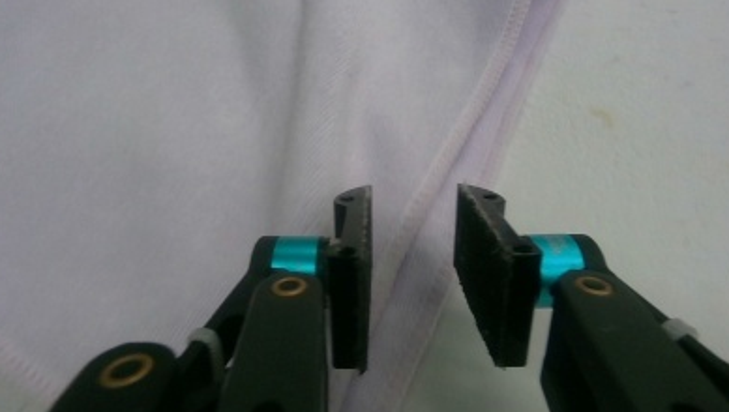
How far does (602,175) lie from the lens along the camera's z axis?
0.132 meters

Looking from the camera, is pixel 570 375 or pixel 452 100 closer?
pixel 570 375

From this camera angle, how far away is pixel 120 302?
0.126 m

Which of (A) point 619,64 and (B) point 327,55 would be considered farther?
(A) point 619,64

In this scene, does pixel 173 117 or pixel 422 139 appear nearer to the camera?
pixel 422 139

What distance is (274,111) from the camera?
16.3 centimetres

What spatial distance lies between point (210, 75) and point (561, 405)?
17.7 cm

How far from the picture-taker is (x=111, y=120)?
171 millimetres

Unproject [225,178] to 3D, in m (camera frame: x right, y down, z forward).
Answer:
(-0.050, -0.010, 0.147)

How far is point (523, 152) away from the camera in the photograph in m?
0.140

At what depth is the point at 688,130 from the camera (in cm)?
13.8

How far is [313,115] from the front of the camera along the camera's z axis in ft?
0.399

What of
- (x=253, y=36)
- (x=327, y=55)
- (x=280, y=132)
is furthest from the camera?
(x=253, y=36)

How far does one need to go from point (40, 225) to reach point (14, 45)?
12.8cm

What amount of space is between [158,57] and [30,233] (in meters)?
0.095

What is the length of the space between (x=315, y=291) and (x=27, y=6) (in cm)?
27.6

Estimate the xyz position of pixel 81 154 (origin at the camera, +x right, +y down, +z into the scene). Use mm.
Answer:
(-112, -20, 162)

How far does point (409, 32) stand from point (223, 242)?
9.7 centimetres

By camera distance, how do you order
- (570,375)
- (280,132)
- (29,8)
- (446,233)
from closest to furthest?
1. (570,375)
2. (446,233)
3. (280,132)
4. (29,8)

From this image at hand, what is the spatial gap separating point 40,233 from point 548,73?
19.7 cm

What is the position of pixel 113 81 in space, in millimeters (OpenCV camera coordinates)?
(-114, -57, 185)

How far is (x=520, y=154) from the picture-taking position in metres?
0.140

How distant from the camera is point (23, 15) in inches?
8.88
